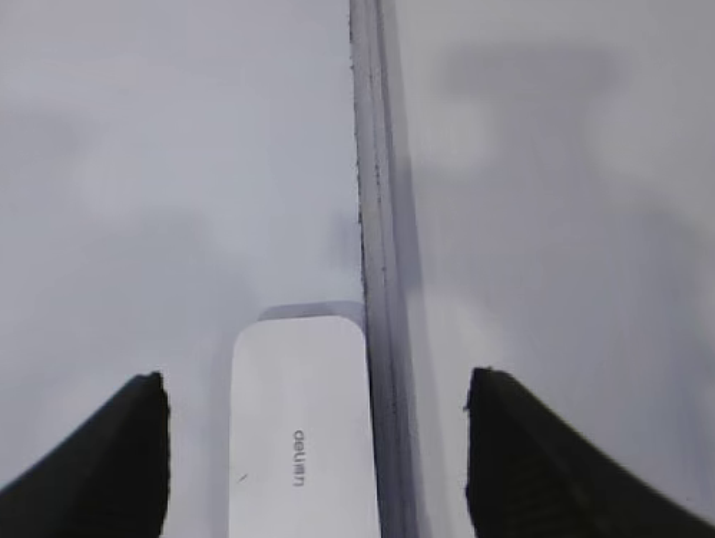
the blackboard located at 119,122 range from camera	42 centimetres
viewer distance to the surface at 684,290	36 centimetres
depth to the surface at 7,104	44 centimetres
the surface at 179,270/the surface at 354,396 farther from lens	the surface at 179,270
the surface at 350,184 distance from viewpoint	39 centimetres
